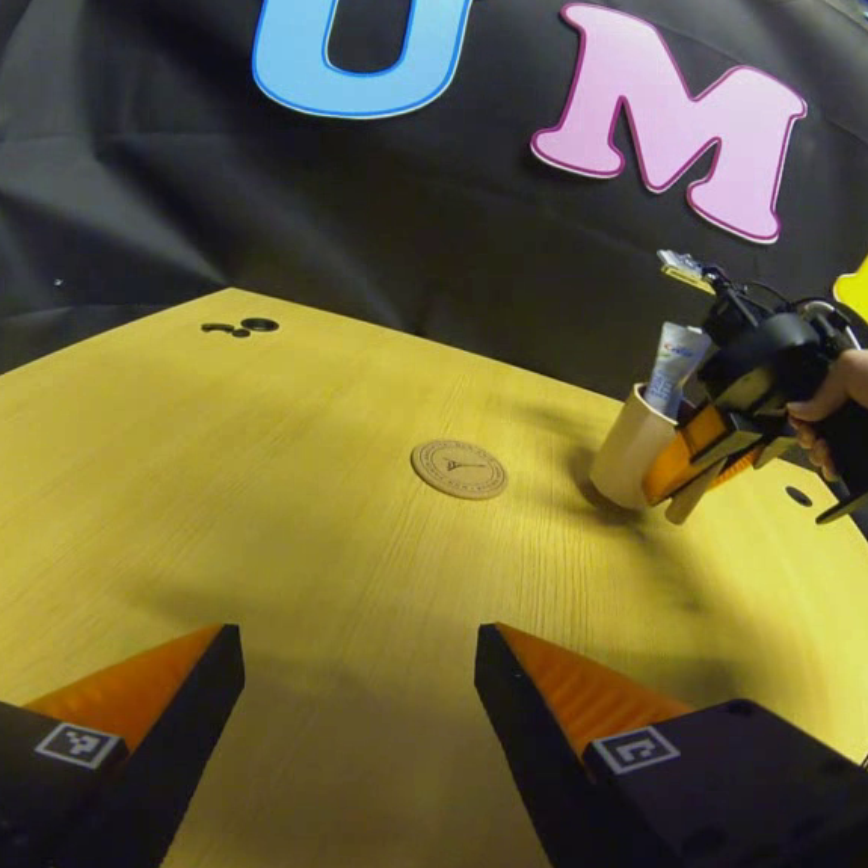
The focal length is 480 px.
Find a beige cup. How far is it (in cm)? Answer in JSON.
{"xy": [639, 435], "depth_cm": 35.2}
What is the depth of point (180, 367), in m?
0.49
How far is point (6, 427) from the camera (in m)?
0.33
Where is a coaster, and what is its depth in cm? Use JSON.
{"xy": [458, 465], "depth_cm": 42.3}
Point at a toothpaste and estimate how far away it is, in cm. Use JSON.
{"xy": [686, 344], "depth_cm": 32.7}
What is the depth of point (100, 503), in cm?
28.9
